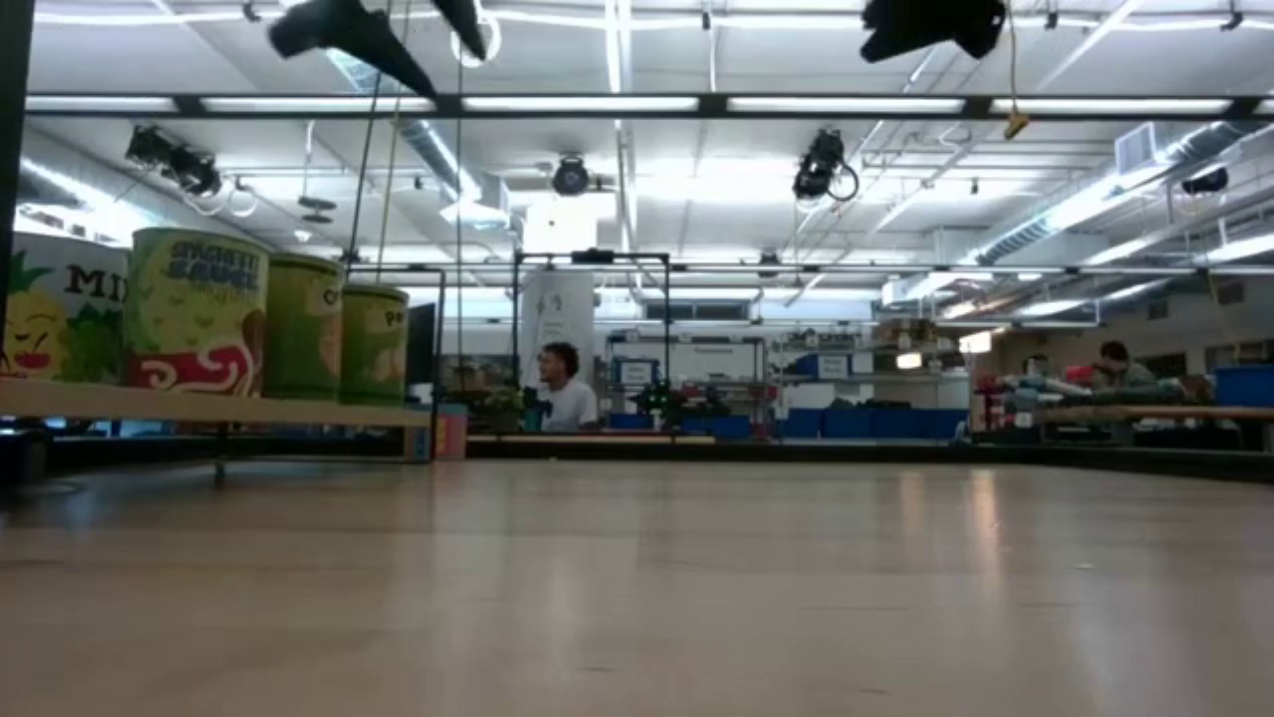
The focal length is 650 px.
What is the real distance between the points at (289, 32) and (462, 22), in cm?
11.9
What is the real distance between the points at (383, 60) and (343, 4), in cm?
4.2
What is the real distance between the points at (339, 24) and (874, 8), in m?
0.34
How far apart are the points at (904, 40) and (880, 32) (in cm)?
1.5
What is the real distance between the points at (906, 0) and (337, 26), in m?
0.35
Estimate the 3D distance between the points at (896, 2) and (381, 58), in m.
0.33
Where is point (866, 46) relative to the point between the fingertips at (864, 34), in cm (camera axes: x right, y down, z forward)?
0.6, 0.0, 1.5
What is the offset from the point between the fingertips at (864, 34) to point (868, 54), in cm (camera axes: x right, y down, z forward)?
0.7, 0.5, 1.4
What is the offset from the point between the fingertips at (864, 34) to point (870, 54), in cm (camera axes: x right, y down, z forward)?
0.8, 0.5, 1.4
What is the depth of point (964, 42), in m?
0.45
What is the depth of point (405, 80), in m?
0.46
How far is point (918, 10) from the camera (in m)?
0.40
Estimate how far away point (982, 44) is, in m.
0.43
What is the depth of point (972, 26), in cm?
40.1
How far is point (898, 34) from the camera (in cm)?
39.5
